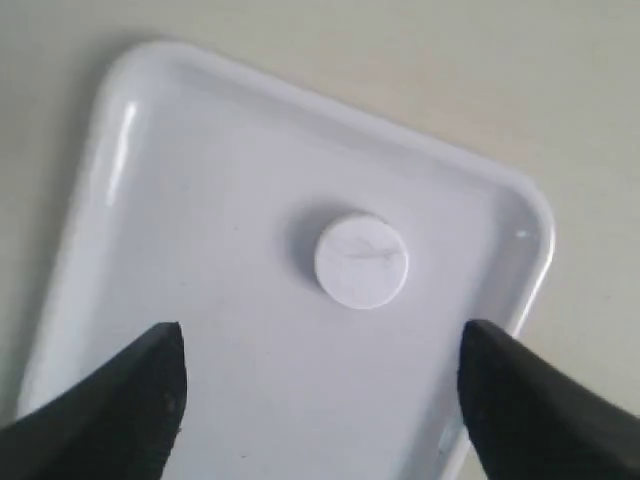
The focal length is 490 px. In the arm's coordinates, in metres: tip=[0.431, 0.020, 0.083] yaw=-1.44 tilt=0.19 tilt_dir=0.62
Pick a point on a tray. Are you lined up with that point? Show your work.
Tray: at (221, 167)
Going straight down, the gripper lands at: (337, 262)
Offset right in the picture ≈ -0.053 m
Offset up in the picture ≈ 0.037 m
Picture right, in the arm's axes = (cos(yaw), sin(yaw)) = (cos(-1.44), sin(-1.44)) = (0.130, -0.991)
Picture up, in the arm's axes = (-sin(yaw), cos(yaw)) = (0.991, 0.130)
Move = offset right × picture right + offset up × picture up = -0.053 × (0.130, -0.991) + 0.037 × (0.991, 0.130) = (0.030, 0.057) m
Target = tip + move = (0.431, 0.020) + (0.030, 0.057) = (0.461, 0.077) m
Length of the move = √(0.030² + 0.057²) = 0.064 m
Lined up (within 0.02 m)? 0.064 ≥ 0.02, so no
